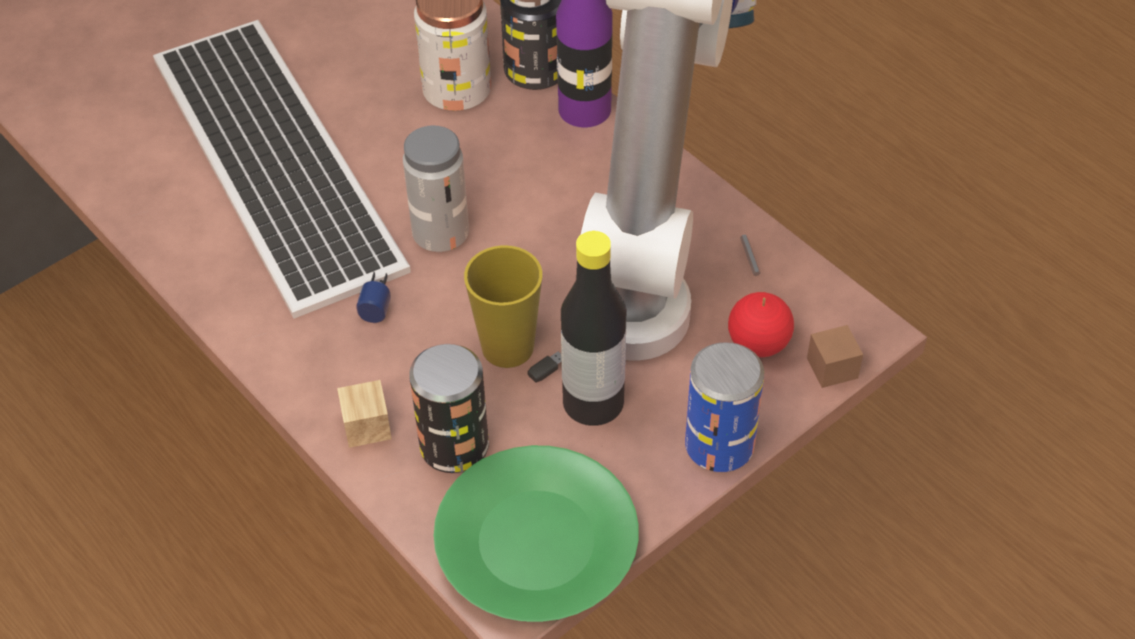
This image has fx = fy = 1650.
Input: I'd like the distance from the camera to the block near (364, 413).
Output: Its depth is about 155 centimetres.
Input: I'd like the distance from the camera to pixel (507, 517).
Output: Its depth is about 152 centimetres.
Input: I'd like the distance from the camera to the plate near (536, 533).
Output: Its depth is about 151 centimetres.
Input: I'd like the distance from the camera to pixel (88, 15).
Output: Its depth is about 197 centimetres.
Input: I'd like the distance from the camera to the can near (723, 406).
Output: Its depth is about 147 centimetres.
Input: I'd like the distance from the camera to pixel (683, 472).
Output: Its depth is about 155 centimetres.
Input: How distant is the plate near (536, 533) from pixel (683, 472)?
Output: That's roughly 15 centimetres.
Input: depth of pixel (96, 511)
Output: Pixel (96, 511) sits about 240 centimetres away.
